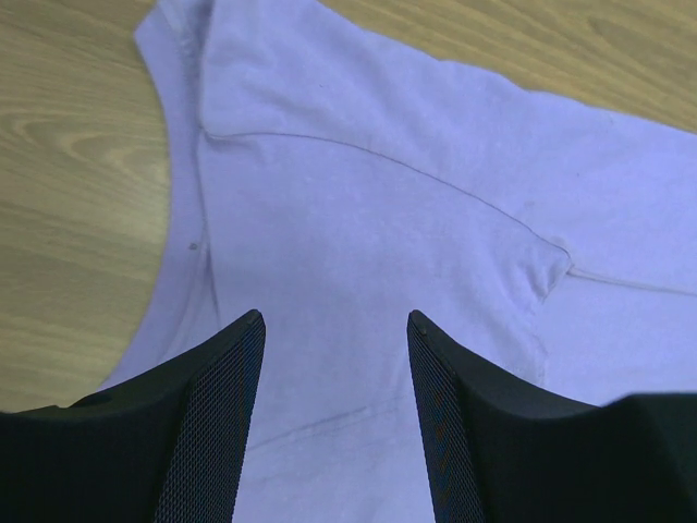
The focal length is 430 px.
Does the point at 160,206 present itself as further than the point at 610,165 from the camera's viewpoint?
No

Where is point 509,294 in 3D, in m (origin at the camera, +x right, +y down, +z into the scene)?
(0.097, 0.017, 0.263)

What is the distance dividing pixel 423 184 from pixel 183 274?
14.1cm

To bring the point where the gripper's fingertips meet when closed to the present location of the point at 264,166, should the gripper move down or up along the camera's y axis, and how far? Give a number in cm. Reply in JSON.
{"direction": "up", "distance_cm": 7.2}

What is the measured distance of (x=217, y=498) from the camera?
9.7cm

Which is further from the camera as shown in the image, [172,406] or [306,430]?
[306,430]

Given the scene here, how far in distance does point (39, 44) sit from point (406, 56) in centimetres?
18.4

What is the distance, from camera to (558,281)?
0.271 meters

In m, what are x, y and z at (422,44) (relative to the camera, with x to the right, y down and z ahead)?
(0.041, -0.128, 0.243)

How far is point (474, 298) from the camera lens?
10.14 inches

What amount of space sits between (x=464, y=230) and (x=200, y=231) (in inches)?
5.88

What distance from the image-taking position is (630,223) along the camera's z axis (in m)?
0.281

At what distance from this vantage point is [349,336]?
0.242 m

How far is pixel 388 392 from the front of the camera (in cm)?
24.9

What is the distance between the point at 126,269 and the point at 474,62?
0.741 feet

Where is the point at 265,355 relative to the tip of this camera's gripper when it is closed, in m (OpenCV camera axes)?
(-0.041, 0.030, 0.083)

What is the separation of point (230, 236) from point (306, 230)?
0.133 ft

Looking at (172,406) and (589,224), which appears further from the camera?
(589,224)

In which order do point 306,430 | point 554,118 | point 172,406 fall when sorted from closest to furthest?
point 172,406, point 306,430, point 554,118

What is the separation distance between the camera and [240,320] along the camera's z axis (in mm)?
133

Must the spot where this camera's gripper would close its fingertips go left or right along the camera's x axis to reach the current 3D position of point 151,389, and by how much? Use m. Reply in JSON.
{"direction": "left", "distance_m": 0.031}

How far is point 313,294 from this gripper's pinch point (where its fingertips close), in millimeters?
87

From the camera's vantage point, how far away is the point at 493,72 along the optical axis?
0.832 ft

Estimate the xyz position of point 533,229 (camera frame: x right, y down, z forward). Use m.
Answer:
(0.113, -0.023, 0.264)

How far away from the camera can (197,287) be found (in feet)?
0.729

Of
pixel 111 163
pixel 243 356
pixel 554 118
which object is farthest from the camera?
pixel 554 118

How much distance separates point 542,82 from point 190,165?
0.215m
